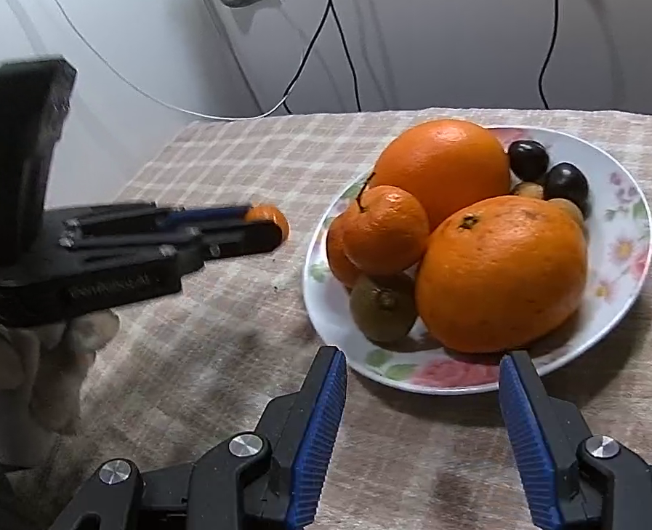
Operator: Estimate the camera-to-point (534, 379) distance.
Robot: Around 0.098 m.
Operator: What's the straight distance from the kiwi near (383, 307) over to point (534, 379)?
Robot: Estimated: 0.090 m.
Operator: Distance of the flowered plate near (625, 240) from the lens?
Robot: Maybe 0.172 m.
